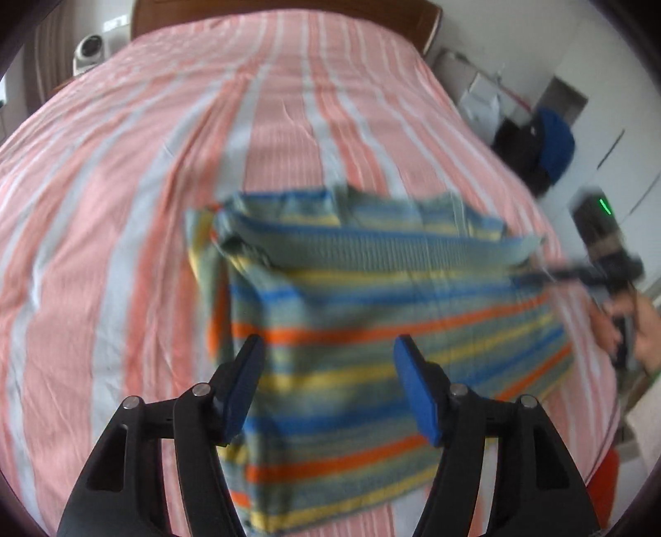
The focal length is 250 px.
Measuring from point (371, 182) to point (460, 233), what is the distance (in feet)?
0.39

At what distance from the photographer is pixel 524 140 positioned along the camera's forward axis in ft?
3.62

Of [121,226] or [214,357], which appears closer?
[214,357]

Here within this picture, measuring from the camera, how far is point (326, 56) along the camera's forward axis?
0.69 m

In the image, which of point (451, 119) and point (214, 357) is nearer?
point (214, 357)

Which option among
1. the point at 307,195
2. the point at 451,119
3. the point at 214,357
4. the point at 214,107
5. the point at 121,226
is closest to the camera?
the point at 214,357

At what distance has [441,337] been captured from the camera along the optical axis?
178mm

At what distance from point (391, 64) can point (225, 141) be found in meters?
1.06

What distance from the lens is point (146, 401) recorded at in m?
0.10

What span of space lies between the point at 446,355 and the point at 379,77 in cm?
90.5

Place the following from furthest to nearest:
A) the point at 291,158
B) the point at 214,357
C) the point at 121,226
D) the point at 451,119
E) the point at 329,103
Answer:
the point at 451,119, the point at 329,103, the point at 291,158, the point at 121,226, the point at 214,357

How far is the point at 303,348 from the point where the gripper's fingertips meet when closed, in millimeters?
22

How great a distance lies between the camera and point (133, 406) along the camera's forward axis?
0.187 feet

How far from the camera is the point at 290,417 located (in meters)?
0.12

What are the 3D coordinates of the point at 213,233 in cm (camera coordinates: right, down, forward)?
(-8.4, -2.9, 17.1)

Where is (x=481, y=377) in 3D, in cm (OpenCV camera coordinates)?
(12.4, 8.5, 16.6)

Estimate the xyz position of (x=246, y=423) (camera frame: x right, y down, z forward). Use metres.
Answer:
(-0.044, 0.080, 0.113)

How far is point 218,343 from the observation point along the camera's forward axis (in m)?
0.13

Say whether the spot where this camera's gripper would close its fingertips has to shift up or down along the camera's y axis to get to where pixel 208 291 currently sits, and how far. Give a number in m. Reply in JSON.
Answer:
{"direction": "up", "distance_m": 0.023}

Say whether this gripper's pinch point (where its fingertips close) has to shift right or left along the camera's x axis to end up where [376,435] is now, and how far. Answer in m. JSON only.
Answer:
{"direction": "right", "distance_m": 0.029}

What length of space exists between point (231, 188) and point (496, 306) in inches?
10.81

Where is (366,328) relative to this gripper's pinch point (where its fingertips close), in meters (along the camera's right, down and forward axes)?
(0.026, 0.002, 0.036)

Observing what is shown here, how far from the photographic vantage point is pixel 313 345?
5.82 inches

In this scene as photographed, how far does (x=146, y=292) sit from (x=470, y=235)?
1.049 ft

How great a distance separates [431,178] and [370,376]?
0.29m

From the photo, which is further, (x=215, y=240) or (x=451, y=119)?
(x=451, y=119)

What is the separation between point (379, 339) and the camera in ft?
0.54
